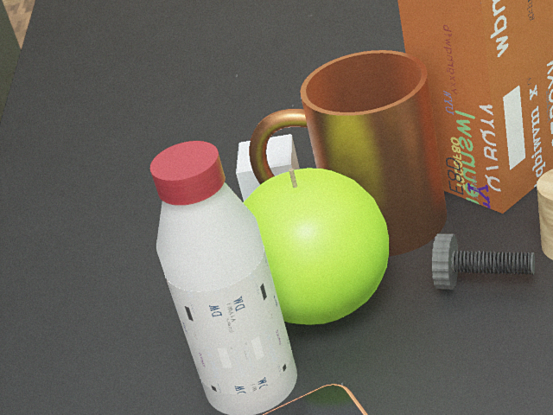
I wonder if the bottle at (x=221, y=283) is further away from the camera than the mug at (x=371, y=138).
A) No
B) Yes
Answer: A)
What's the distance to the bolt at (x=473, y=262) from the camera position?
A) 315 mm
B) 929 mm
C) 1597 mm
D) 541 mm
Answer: D)
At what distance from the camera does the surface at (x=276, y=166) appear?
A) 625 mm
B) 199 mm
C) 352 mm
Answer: A)
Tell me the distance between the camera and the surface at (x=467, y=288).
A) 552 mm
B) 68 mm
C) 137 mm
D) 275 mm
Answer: A)
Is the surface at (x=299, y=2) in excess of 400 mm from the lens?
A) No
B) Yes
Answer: B)
